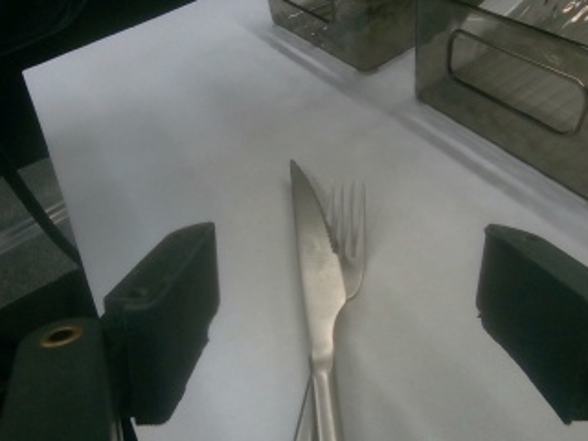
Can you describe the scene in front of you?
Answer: A knife lies partly on top of a fork on a white surface, between the two dark jaws of my gripper. Behind them, toward the upper right, are two see-through, smoky-coloured bins. The left side beyond the white surface is dark.
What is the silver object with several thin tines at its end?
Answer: A fork
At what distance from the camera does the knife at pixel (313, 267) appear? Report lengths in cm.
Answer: 19.4 centimeters
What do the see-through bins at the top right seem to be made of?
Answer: Tinted clear plastic
